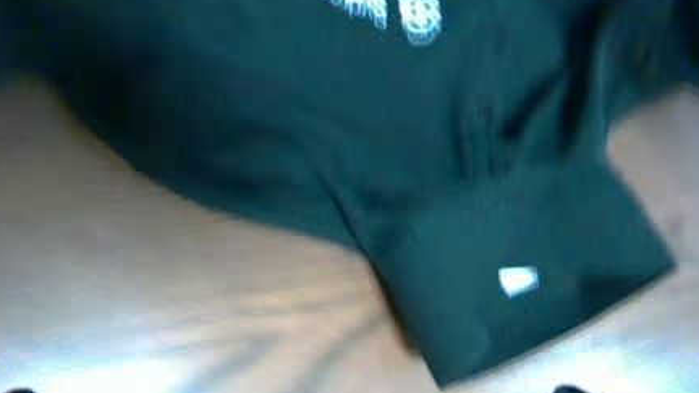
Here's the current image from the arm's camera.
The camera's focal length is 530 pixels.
In camera coordinates, the point at x=356, y=154 has a depth of 26.6 centimetres.
From where the picture was taken, the shirt @ x=308, y=101 is about 25.5 centimetres away.
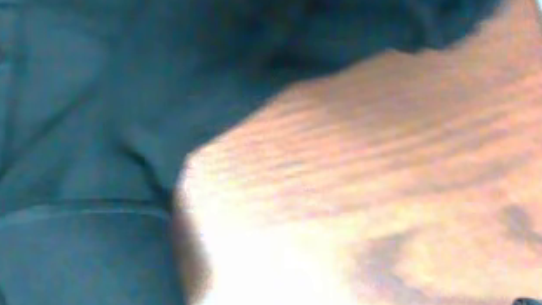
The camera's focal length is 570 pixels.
In camera coordinates, the point at x=157, y=175 has a depth of 29.0 centimetres.
From where the picture was taken, the shirt @ x=18, y=30 is about 29.2 centimetres away.
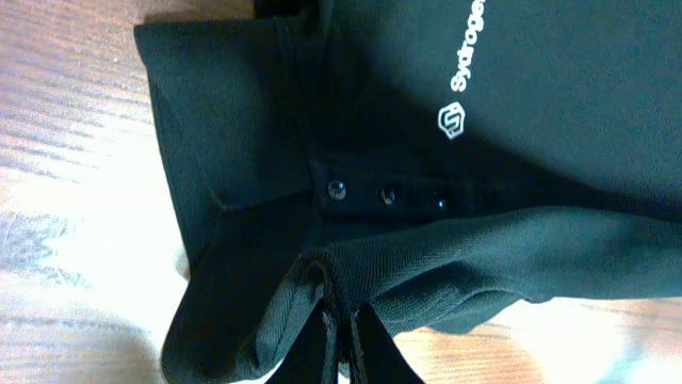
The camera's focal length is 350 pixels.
In camera coordinates, the point at x=307, y=28 has a depth of 17.9 centimetres.
From where the picture was taken, the buttons @ x=386, y=196 is about 21.7 centimetres away.
